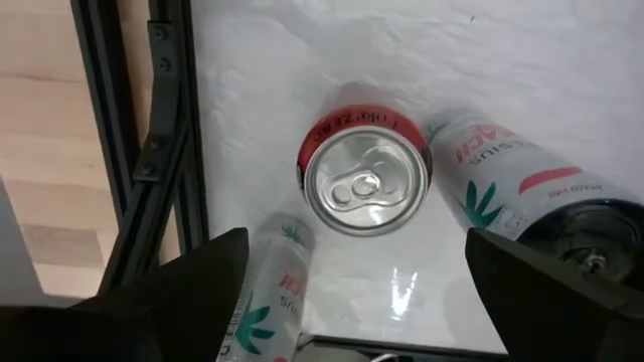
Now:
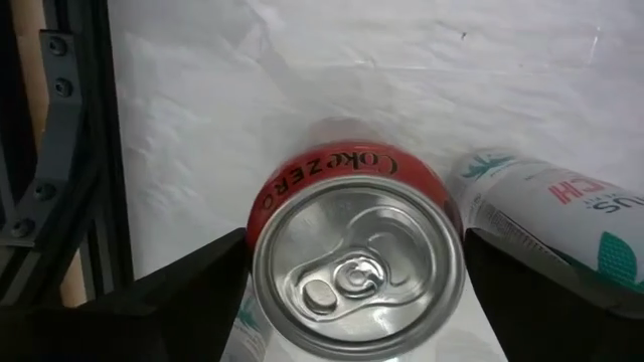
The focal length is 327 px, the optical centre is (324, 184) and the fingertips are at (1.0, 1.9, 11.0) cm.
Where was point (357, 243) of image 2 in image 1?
[367, 166]
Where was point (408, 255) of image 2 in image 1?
[396, 176]
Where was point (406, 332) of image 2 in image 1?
[390, 223]
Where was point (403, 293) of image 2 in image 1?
[391, 198]
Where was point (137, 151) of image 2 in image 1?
[210, 112]
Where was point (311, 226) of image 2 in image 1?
[341, 154]
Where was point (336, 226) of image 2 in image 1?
[355, 155]
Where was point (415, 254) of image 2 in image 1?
[400, 175]
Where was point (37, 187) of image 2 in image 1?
[153, 140]
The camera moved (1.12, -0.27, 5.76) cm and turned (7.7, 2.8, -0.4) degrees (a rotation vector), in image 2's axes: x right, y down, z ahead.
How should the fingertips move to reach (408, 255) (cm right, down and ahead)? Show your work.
Same point in image 1: (396, 176)
Lens distortion: small
Without the rotation = (396, 176) rotated by (-7.7, -2.8, 0.4) degrees = (380, 220)
Disparity in y = 220 - 255 = -35 px
Pixels from centre = 220 - 184 = 36 px
Depth = (focal length * move down - pixels from centre * move ahead) / disparity = (327 * (-0.27) - 36 * 5.76) / (-35) = (-88.29 - 207.36) / (-35) = -295.65 / (-35) = 8.4 cm
Right of the camera = (x - centre x) * depth / focal length = (408 - 324) * 8.4 / 327 = 2.2 cm
Down from the camera = (y - centre y) * depth / focal length = (255 - 184) * 8.4 / 327 = 1.8 cm
From the fingertips = (right, down, depth) - fingertips = (2.2, 1.8, 8.4) - (1.0, 1.9, 11.0) = (1.2, -0.1, -2.6) cm
If I closed now, would that point be between the fingertips? yes
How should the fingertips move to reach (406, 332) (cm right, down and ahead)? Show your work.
Same point in image 1: (390, 223)
Lens distortion: small
Without the rotation = (390, 223) rotated by (-7.7, -2.8, 0.4) degrees = (375, 268)
Disparity in y = 268 - 332 = -64 px
Pixels from centre = 268 - 184 = 84 px
Depth = (focal length * move down - pixels from centre * move ahead) / disparity = (327 * (-0.27) - 84 * 5.76) / (-64) = (-88.29 - 483.84) / (-64) = -572.13 / (-64) = 8.9 cm
Right of the camera = (x - centre x) * depth / focal length = (406 - 324) * 8.9 / 327 = 2.2 cm
Down from the camera = (y - centre y) * depth / focal length = (332 - 184) * 8.9 / 327 = 4.0 cm
From the fingertips = (right, down, depth) - fingertips = (2.2, 4.0, 8.9) - (1.0, 1.9, 11.0) = (1.2, 2.1, -2.1) cm
If I closed now, would that point be between the fingertips? maybe
